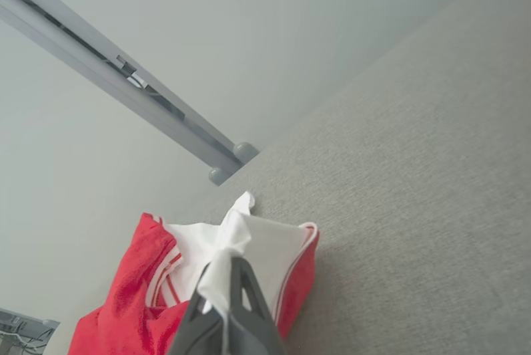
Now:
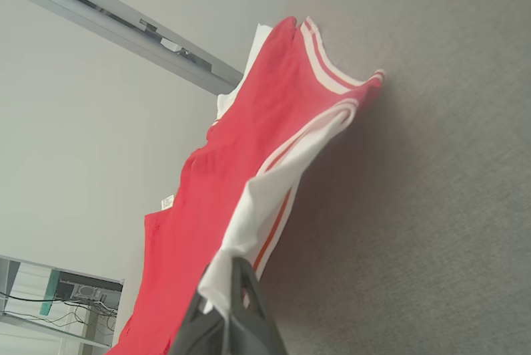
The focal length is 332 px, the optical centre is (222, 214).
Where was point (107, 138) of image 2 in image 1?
[58, 171]
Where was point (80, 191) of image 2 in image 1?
[12, 220]
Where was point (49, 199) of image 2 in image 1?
out of view
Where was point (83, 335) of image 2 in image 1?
out of view
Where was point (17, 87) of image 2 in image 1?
out of view
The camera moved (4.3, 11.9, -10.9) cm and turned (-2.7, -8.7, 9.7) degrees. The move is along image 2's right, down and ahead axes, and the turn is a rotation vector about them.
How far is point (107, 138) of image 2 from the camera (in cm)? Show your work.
In image 1: (58, 171)
Lens distortion: small
With the camera's turn undone = (58, 171) rotated by (2.7, 8.7, -9.7) degrees = (110, 181)
Disparity in y = 181 - 138 = 43 px
Pixels from centre = 181 - 214 = -33 px
Depth = (focal length * move down - pixels from centre * move ahead) / disparity = (332 * 11.9 - (-33) * (-10.9)) / 43 = (3950.8 - 359.7) / 43 = 3591.1 / 43 = 83.5 cm
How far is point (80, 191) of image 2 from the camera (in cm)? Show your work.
In image 1: (12, 220)
Lens distortion: small
With the camera's turn undone = (12, 220) rotated by (2.7, 8.7, -9.7) degrees = (79, 233)
Disparity in y = 233 - 191 = 42 px
Pixels from centre = 233 - 214 = 19 px
Depth = (focal length * move down - pixels from centre * move ahead) / disparity = (332 * 11.9 - 19 * (-10.9)) / 42 = (3950.8 - (-207.1)) / 42 = 4157.9 / 42 = 99.0 cm
